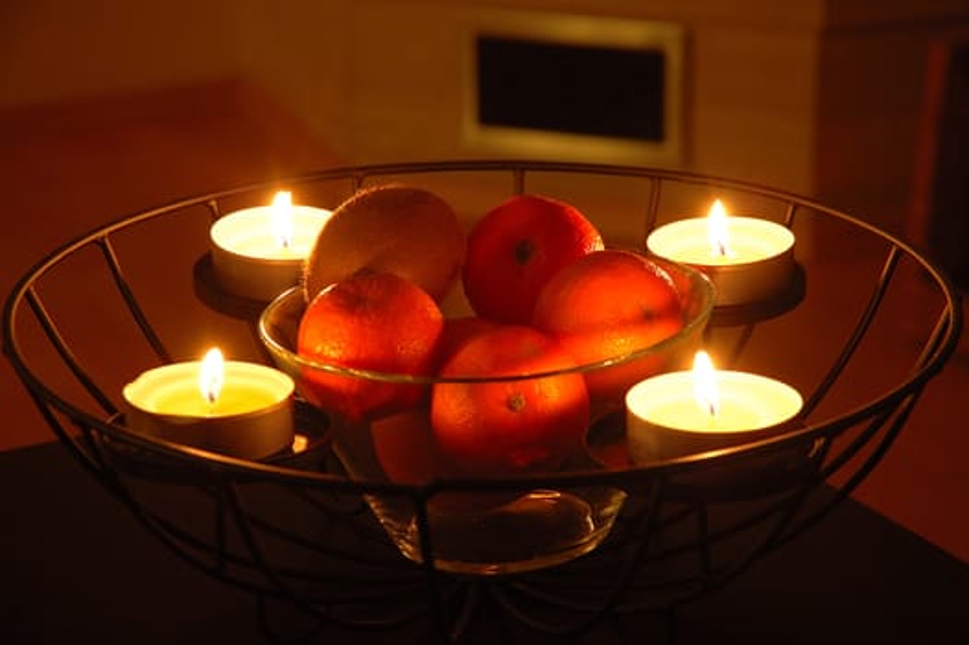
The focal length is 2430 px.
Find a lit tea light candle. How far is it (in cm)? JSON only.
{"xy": [704, 411], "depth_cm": 81.6}
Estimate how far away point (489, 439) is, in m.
0.777
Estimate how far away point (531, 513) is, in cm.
83.8
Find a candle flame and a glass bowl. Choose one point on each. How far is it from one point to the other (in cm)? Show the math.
Candle flame: pixel (706, 384), depth: about 82.0 cm
Glass bowl: pixel (476, 498), depth: about 82.1 cm
Gap across the image: about 8.7 cm
Depth gap = 82.1 - 82.0 = 0.1 cm
Total distance = sqrt(gap across the image^2 + depth gap^2) = sqrt(8.7^2 + 0.1^2) = 8.7 cm
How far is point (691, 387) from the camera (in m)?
0.820
